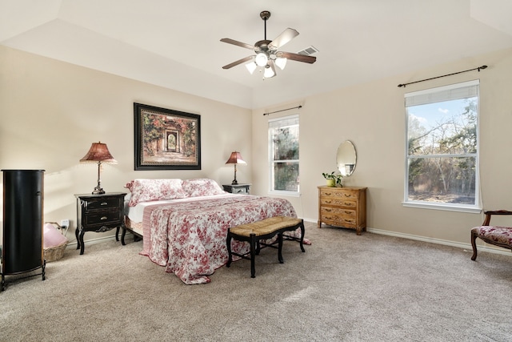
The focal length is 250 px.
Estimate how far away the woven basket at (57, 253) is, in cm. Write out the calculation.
Edge pixels: (43, 253), (67, 245)
Real size: about 30.7 cm
Apparent size = sqrt((67 - 43)^2 + (253 - 245)^2) = 25 px
Distance from the camera = focal length * real size / apparent size = 250 * 30.7 / 25 = 307.0 cm
